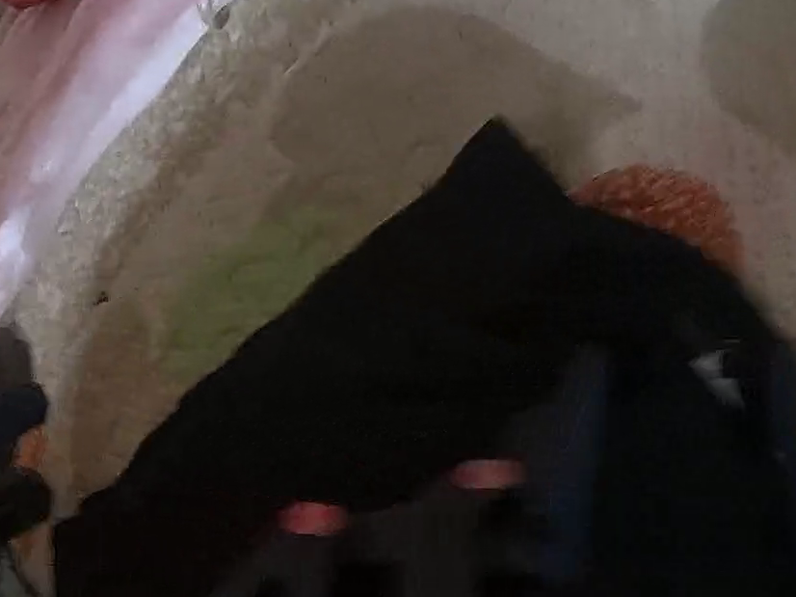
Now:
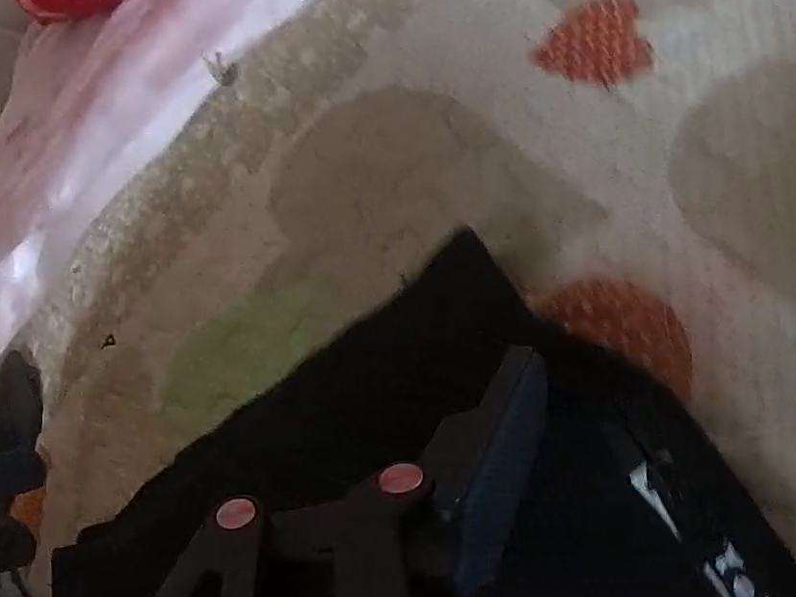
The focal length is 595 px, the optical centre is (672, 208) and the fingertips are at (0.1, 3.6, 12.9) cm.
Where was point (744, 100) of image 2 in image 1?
out of view
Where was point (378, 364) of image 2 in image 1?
[402, 267]
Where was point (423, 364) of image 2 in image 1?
[454, 260]
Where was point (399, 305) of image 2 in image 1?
[424, 206]
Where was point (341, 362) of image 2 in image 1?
[361, 272]
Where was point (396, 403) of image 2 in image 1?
[414, 304]
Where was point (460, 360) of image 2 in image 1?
[489, 259]
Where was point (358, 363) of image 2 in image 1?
[380, 270]
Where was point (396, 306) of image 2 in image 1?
[420, 207]
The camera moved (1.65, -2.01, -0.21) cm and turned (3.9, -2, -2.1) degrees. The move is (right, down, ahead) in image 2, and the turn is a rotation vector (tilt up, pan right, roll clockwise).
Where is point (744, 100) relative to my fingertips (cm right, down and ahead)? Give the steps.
Same point in image 1: out of view, so can't triangulate
Depth by eye ≈ 18.3 cm
Right of the camera = (x - centre x) * depth / focal length = (744 - 672) * 18.3 / 595 = 2.2 cm
Down from the camera = (y - centre y) * depth / focal length = (100 - 208) * 18.3 / 595 = -3.3 cm
Offset = (right, down, depth) - fingertips = (2.2, -3.3, 18.3) - (0.1, 3.6, 12.9) = (2.1, -6.9, 5.4) cm
Between the fingers? no
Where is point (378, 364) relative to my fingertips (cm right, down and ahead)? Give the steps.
Same point in image 1: (402, 267)
Lens distortion: too large to triangulate
Depth by eye ≈ 14.8 cm
Right of the camera ≈ -8.3 cm
Down from the camera ≈ 4.3 cm
Offset = (right, down, depth) - fingertips = (-8.3, 4.3, 14.8) - (0.1, 3.6, 12.9) = (-8.4, 0.7, 1.9) cm
Between the fingers? no
